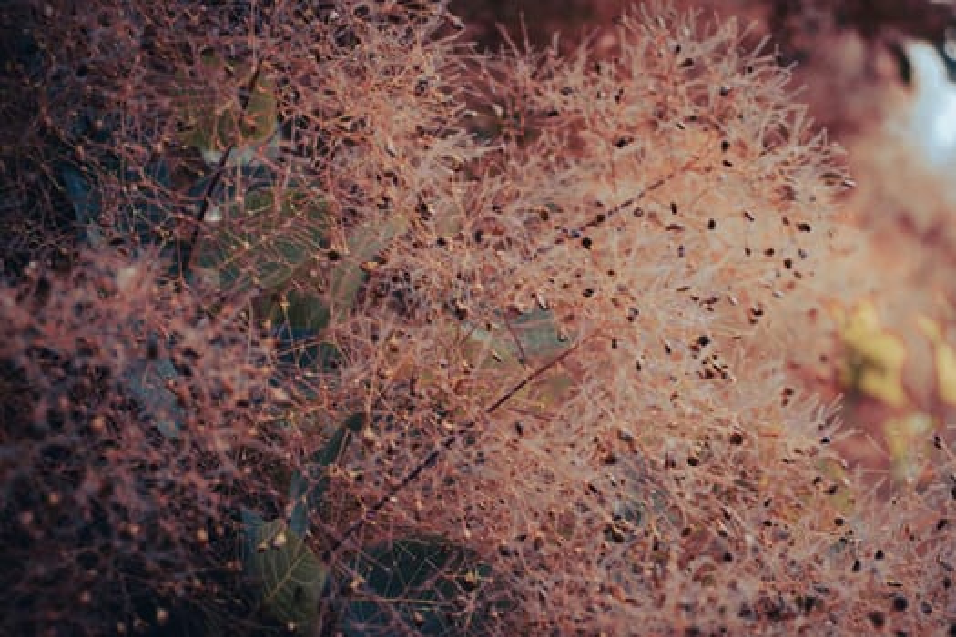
Q1. Along the viewing direction, how far away is the spot at pixel [328, 333]?
A1. 52.3 centimeters.

Q2. How far off is the green leaf near [264, 241] from whoever took this picture?
A2. 52.1 centimeters.

Q3. How far away does the spot at pixel [851, 537] sit from the point where this was shot?
A3. 54.0 centimeters.

Q4. What's the distance from my viewpoint to the spot at pixel [722, 150]?
A4. 55.7 centimeters.

Q5. Kindly provide the distance between the spot at pixel [722, 150] and the green leaf near [264, 241].
A5. 16.5 centimeters.

Q6. What's the depth to the spot at pixel [84, 88]?
A6. 51.6 centimeters.

